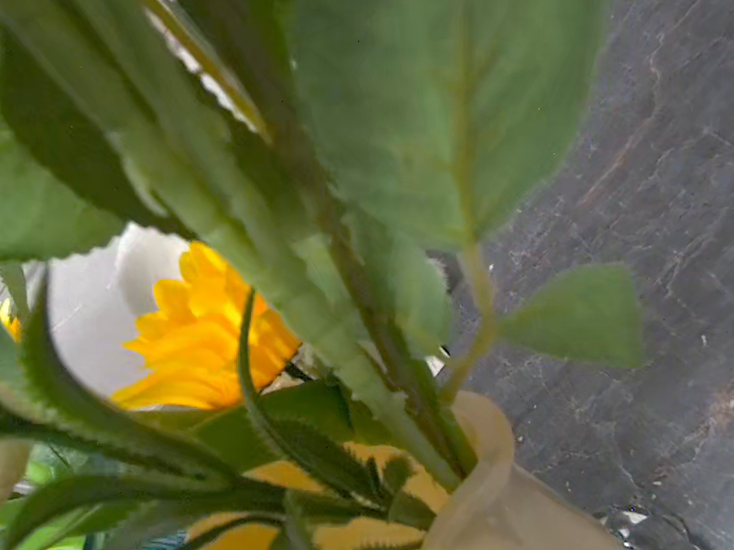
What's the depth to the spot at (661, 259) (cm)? The depth at the spot at (661, 259) is 36.8 cm.
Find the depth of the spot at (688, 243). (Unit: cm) Seen from the camera, the spot at (688, 243) lies at a depth of 35.8 cm.
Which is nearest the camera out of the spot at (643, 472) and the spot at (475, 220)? Between the spot at (643, 472) and the spot at (475, 220), the one closer to the camera is the spot at (475, 220).
